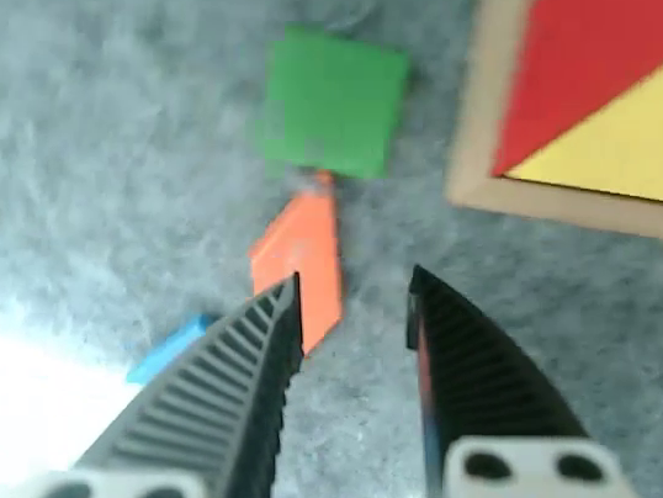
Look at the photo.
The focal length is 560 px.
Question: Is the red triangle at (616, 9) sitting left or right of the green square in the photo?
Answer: Right

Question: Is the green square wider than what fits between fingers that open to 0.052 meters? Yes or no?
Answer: No

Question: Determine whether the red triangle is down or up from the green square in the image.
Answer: Up

